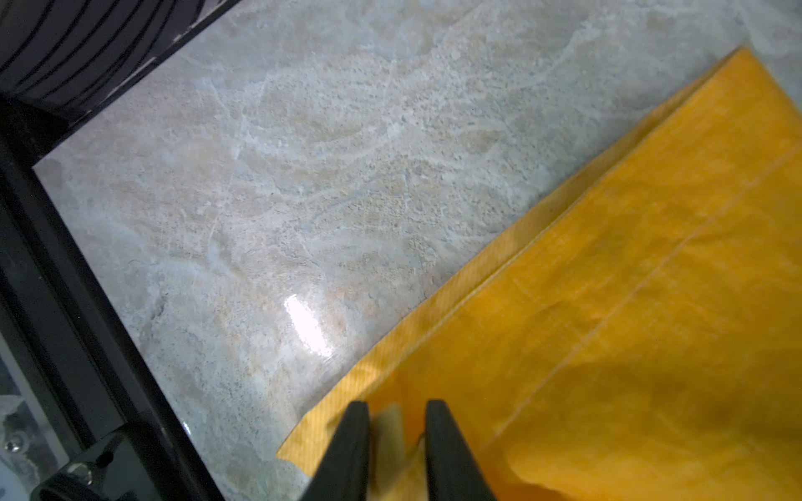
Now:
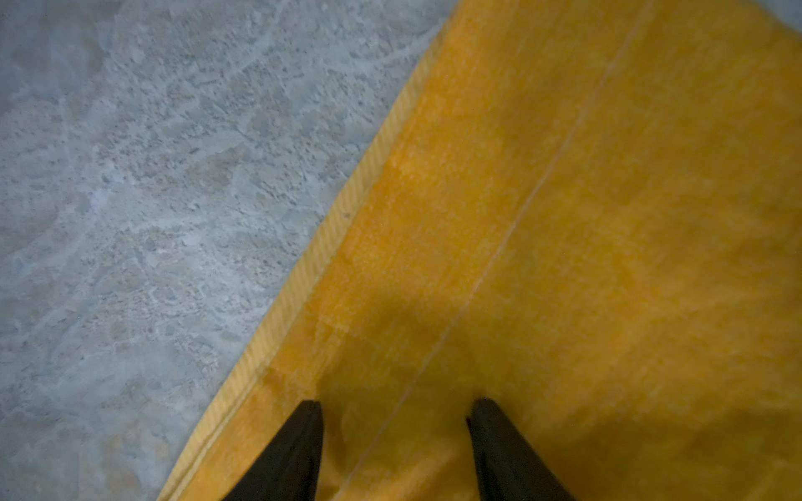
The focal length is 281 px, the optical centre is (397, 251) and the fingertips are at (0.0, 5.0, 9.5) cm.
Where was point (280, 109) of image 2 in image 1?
[536, 119]
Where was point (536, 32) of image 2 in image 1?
[709, 152]
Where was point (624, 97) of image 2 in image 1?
[754, 204]
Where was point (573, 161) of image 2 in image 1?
[714, 231]
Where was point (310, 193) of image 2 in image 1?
[538, 176]
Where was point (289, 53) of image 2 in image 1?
[553, 89]
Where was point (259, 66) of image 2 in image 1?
[531, 89]
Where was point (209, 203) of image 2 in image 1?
[469, 159]
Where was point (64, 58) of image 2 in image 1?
[405, 38]
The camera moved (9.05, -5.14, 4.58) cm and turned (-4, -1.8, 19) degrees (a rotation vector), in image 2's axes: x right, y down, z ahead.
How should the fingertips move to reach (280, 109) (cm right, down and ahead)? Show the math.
Same point in image 1: (536, 119)
Lens distortion: small
Corrected for the turn = (536, 119) rotated by (4, 1.8, -19) degrees = (496, 50)
Parallax in x = 496 - 280 = 216 px
Pixels from centre = 496 - 397 = 99 px
Depth = (focal length * move right - pixels from centre * move ahead) / parallax = (281 * 9.05 - 99 * 4.58) / 216 = (2543.05 - 453.42) / 216 = 2089.63 / 216 = 9.7 cm
Right of the camera ≈ -4.0 cm
Down from the camera ≈ -4.6 cm
Offset = (right, down, depth) - fingertips = (-4.0, -4.6, 9.7) - (0.0, 5.0, 9.5) = (-4.0, -9.6, 0.2) cm
Between the fingers? no
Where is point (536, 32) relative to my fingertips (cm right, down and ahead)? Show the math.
Same point in image 1: (709, 152)
Lens distortion: small
Corrected for the turn = (709, 152) rotated by (4, 1.8, -19) degrees = (686, 19)
Parallax in x = 686 - 536 = 150 px
Pixels from centre = 686 - 397 = 289 px
Depth = (focal length * move right - pixels from centre * move ahead) / parallax = (281 * 9.05 - 289 * 4.58) / 150 = (2543.05 - 1323.62) / 150 = 1219.43 / 150 = 8.1 cm
Right of the camera ≈ 4.0 cm
Down from the camera ≈ -6.0 cm
Offset = (right, down, depth) - fingertips = (4.0, -6.0, 8.1) - (0.0, 5.0, 9.5) = (4.0, -11.0, -1.4) cm
Between the fingers? no
